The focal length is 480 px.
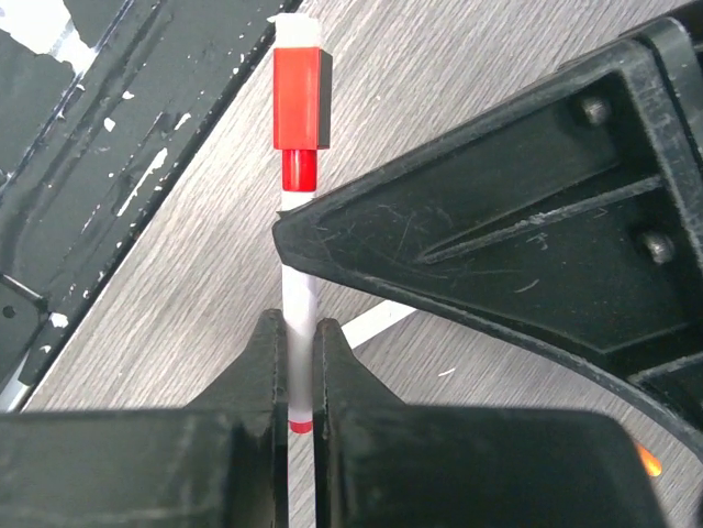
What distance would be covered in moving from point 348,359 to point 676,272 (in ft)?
0.218

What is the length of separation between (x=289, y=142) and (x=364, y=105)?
0.141 meters

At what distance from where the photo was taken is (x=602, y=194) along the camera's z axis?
0.306ft

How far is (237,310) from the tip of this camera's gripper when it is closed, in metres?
0.106

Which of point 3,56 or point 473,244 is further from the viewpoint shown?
point 3,56

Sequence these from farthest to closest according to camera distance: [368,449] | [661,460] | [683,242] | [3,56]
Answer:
1. [661,460]
2. [3,56]
3. [683,242]
4. [368,449]

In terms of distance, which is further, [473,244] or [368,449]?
[473,244]

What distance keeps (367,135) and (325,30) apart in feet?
0.182

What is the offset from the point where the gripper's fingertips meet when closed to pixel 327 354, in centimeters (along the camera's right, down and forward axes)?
(0.9, 0.0, -4.2)

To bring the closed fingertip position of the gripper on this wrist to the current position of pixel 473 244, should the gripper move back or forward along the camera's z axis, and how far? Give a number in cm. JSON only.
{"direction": "back", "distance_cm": 4.3}

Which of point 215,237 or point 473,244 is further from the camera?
point 215,237

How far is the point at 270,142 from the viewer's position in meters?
0.238

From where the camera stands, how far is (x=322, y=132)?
0.383 ft

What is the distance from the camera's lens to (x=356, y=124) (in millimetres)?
244

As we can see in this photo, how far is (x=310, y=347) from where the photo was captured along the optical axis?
0.384 ft

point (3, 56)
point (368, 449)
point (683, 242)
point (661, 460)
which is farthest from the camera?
point (661, 460)

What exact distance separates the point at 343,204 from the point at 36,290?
0.640 ft

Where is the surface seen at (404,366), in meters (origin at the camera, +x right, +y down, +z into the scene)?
(0.029, 0.056, 0.262)

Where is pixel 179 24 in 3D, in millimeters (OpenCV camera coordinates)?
(-83, -115, 223)

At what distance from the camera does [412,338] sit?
0.261 meters

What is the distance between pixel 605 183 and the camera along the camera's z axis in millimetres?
94

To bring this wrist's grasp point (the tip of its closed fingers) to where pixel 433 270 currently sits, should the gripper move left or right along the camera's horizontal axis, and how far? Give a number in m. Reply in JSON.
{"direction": "right", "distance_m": 0.034}

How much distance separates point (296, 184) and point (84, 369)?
0.186 meters

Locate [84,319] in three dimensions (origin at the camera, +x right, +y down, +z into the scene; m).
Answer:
(-0.137, 0.028, 0.232)

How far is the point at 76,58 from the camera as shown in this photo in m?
0.215

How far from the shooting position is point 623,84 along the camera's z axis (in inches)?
3.26
